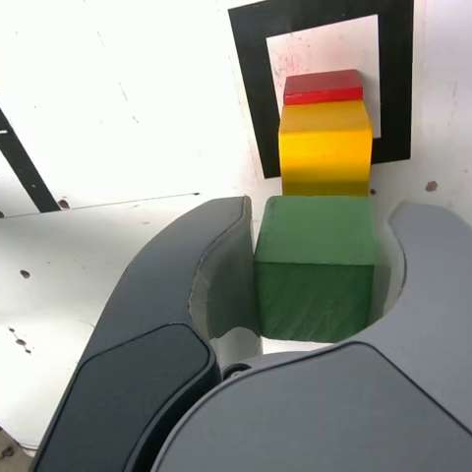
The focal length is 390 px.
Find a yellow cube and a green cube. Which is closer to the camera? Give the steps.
Yellow cube: at (325, 138), depth ≈ 16.5 cm
Green cube: at (329, 263), depth ≈ 11.7 cm
Comparison: 11.7 < 16.5
Closer: green cube
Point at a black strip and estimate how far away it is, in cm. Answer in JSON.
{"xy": [17, 152], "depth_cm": 28.2}
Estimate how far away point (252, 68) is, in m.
0.229
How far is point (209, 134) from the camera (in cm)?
25.6
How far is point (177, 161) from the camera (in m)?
0.271
